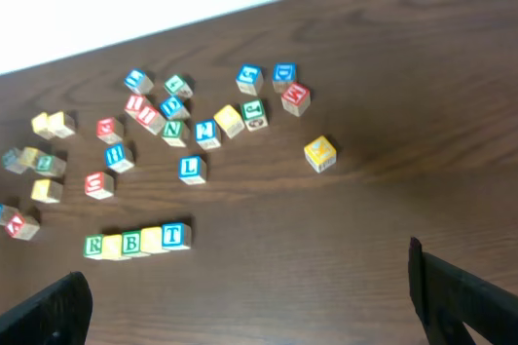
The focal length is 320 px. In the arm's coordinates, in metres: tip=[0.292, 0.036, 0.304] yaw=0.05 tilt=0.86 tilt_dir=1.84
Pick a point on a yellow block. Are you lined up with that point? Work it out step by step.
Yellow block: at (150, 233)
Where the gripper would land if it went straight down: (305, 305)
Gap right in the image: about -0.196 m
Gap up in the image: about 0.088 m
Image right, in the arm's axes = (cos(yaw), sin(yaw)) = (cos(0.05), sin(0.05)) = (0.999, 0.050)
Image up, in the arm's axes = (-sin(yaw), cos(yaw)) = (-0.050, 0.999)
Move = gap right * image right + gap up * image up = -0.196 * (0.999, 0.050) + 0.088 * (-0.050, 0.999) = (-0.200, 0.078) m
Goal = tip + move = (0.292, 0.036) + (-0.200, 0.078) = (0.092, 0.114) m
Length of the move = sqrt((-0.200)^2 + 0.078^2) = 0.215 m
Lined up (within 0.02 m)? 0.215 >= 0.02, so no
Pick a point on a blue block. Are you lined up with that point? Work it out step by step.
Blue block: at (284, 73)
Where the gripper would land if it went straight down: (305, 305)
Gap right in the image: about -0.005 m
Gap up in the image: about 0.310 m
Image right, in the arm's axes = (cos(yaw), sin(yaw)) = (cos(0.05), sin(0.05)) = (0.999, 0.050)
Image up, in the arm's axes = (-sin(yaw), cos(yaw)) = (-0.050, 0.999)
Move = gap right * image right + gap up * image up = -0.005 * (0.999, 0.050) + 0.310 * (-0.050, 0.999) = (-0.020, 0.309) m
Goal = tip + move = (0.292, 0.036) + (-0.020, 0.309) = (0.272, 0.345) m
Length of the move = sqrt((-0.020)^2 + 0.309^2) = 0.310 m
Lined up (within 0.02 m)? 0.310 >= 0.02, so no
